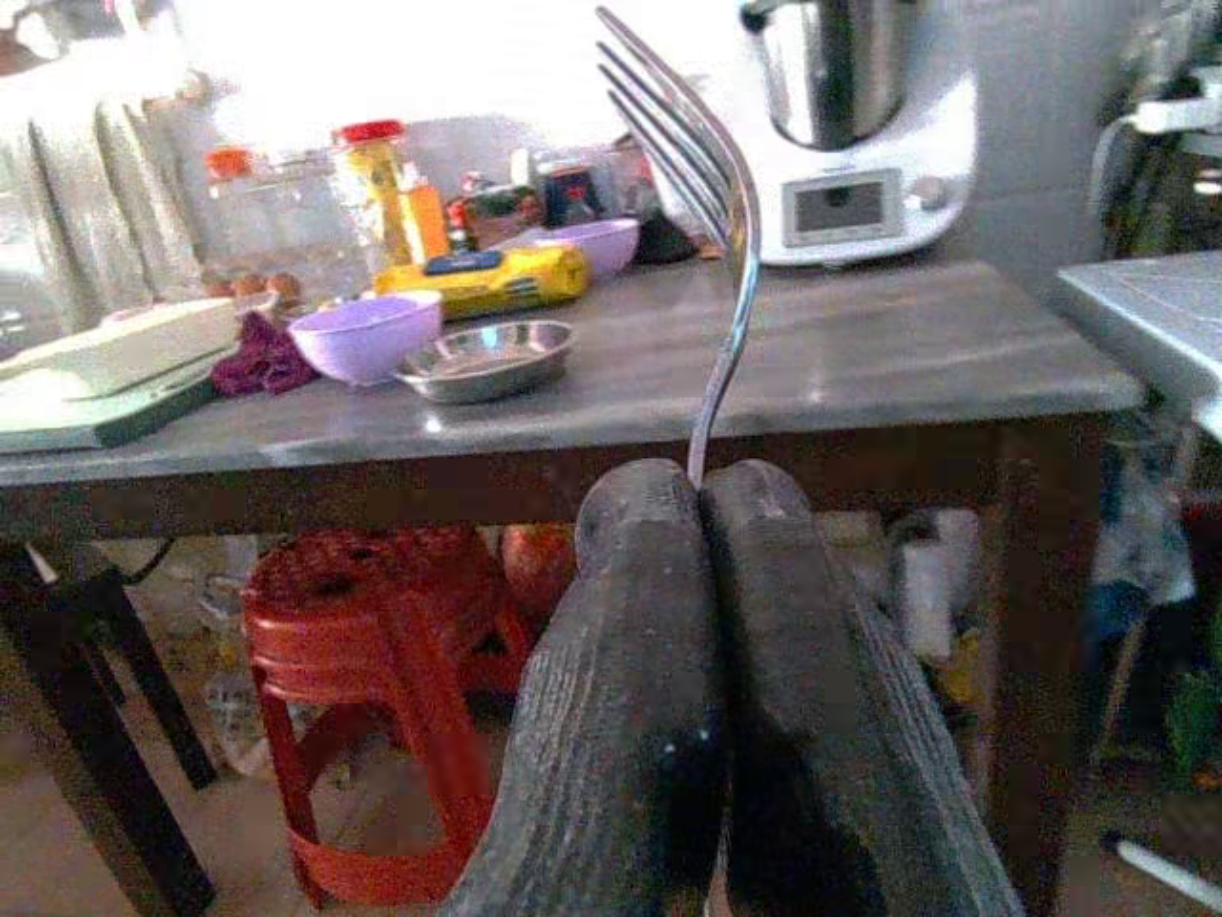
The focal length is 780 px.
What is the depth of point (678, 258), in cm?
103.6
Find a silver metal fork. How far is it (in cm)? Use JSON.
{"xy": [690, 144], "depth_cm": 11.5}
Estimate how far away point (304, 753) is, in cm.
104.7
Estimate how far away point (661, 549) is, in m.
0.074
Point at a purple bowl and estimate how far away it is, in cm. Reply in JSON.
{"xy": [354, 342], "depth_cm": 67.3}
